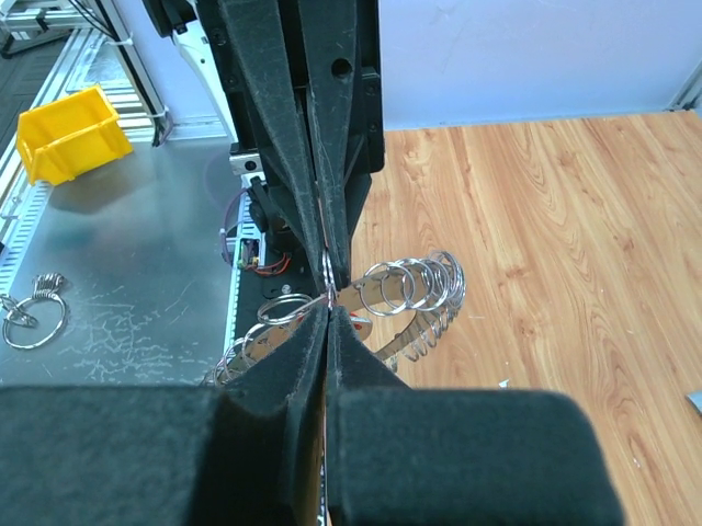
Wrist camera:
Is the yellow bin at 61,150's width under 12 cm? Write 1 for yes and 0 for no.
0
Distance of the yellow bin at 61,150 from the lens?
I'd say 70.1 cm.
